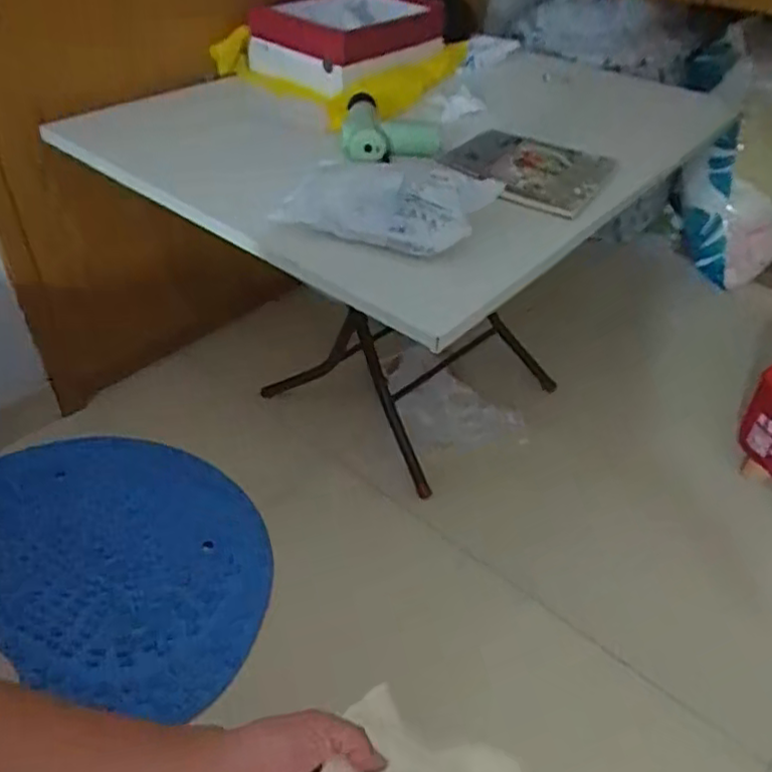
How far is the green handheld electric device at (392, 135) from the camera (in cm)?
99.4
